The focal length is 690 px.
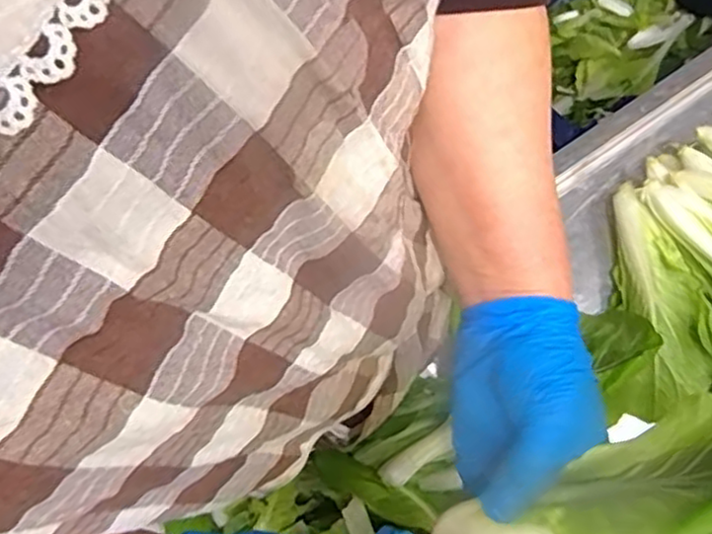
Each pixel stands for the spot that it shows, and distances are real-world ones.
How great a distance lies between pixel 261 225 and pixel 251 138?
0.103ft

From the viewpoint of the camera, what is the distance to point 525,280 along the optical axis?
13.12 inches

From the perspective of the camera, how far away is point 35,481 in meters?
0.213

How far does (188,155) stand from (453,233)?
7.18 inches

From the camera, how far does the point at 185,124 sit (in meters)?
0.193

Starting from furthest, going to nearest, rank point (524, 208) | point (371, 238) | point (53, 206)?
point (524, 208), point (371, 238), point (53, 206)

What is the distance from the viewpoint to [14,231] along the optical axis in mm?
181

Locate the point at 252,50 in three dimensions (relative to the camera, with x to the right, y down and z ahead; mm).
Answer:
(-27, -57, 191)

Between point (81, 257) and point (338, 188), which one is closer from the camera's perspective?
point (81, 257)

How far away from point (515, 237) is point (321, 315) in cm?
11.2

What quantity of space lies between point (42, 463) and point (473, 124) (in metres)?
0.225

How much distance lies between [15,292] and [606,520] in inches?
9.03

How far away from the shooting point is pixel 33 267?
0.608ft

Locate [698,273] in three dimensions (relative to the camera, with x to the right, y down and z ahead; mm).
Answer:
(260, 5, 499)

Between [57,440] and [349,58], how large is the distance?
0.139m

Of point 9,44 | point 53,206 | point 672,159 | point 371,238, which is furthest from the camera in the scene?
point 672,159

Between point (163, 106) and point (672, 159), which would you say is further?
point (672, 159)

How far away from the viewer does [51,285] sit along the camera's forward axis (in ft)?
0.619

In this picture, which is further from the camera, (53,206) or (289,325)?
(289,325)

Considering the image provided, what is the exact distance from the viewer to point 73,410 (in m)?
0.211

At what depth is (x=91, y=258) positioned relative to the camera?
7.63 inches

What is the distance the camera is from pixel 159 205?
19.7 centimetres

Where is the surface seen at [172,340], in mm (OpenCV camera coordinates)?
(-57, 23, 229)
